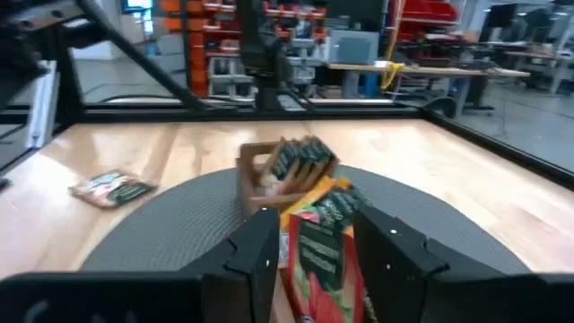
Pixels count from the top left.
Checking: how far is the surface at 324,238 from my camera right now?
Looks like 0.6 ft.
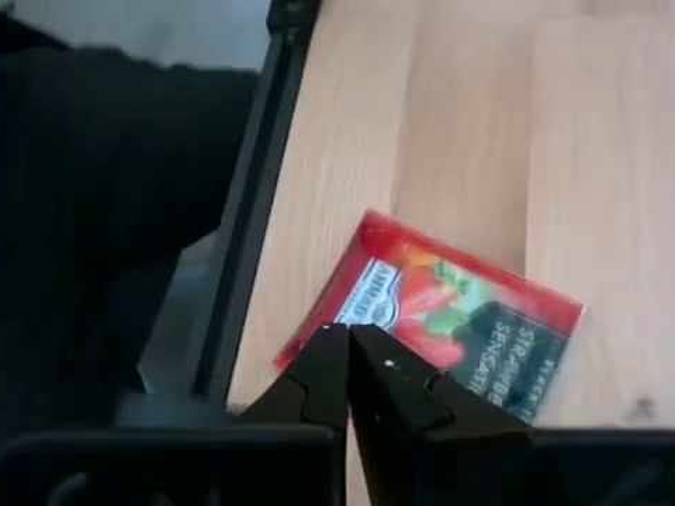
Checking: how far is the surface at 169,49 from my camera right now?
Looks like 4.2 ft.
